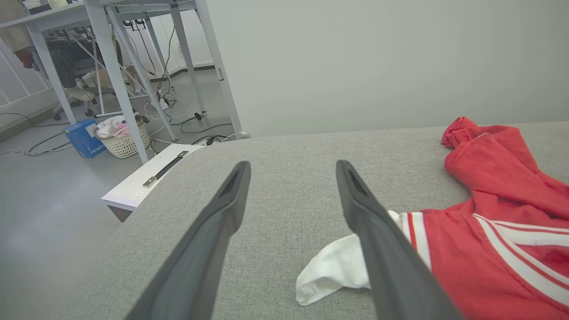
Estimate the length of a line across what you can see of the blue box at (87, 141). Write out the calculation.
True span ≈ 22.4 cm
Edge pixels: (77, 122), (95, 155)
Span in the image = √((95 - 77)² + (155 - 122)²) = 38 px
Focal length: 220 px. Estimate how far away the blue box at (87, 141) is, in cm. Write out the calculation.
Distance from the camera = focal length · true span / span in the image = 220 · 22.4 / 38 = 129.7 cm
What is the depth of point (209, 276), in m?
0.06
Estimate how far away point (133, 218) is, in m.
0.33
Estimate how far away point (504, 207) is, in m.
0.21
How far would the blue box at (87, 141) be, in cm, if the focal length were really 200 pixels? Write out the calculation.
Distance from the camera = focal length · true span / span in the image = 200 · 22.4 / 38 = 117.9 cm
